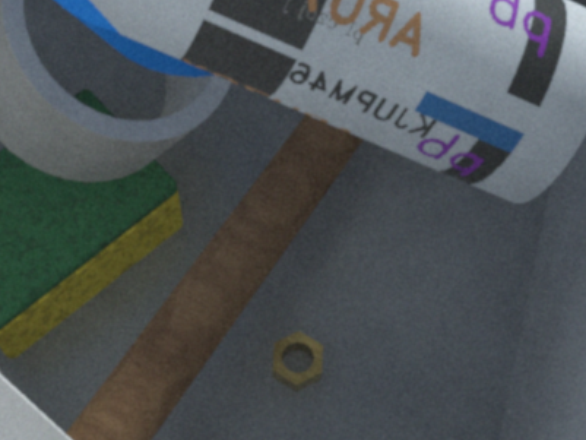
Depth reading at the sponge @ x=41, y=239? 49 cm
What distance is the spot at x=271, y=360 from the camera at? 51 cm
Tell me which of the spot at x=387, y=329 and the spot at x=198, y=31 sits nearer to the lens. the spot at x=198, y=31
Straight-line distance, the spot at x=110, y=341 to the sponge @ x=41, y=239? 5 cm
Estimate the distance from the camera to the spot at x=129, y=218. 49 cm
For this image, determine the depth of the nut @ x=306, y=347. 51 cm
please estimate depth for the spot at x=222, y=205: 54 cm
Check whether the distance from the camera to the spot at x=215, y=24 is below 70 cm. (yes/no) yes
